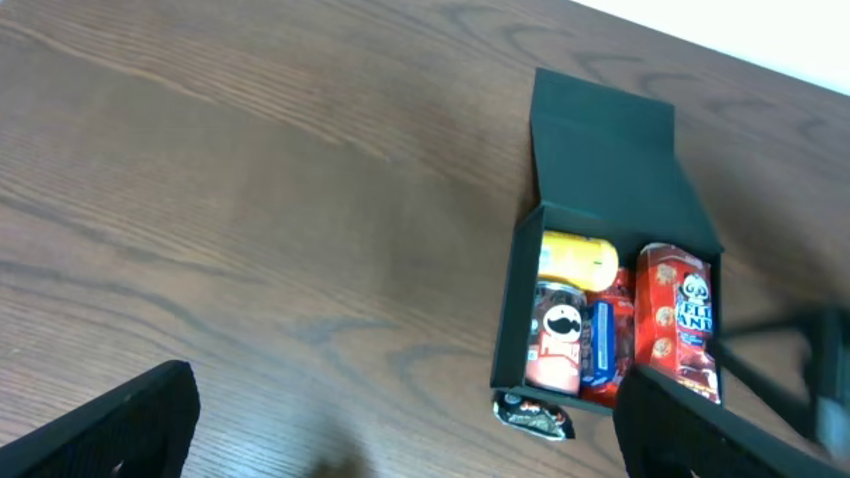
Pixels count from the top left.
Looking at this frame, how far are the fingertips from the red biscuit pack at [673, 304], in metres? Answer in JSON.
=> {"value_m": 0.432}
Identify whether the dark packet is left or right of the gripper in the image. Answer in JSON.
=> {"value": "right"}
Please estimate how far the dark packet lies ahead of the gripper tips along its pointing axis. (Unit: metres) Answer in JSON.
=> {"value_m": 0.249}
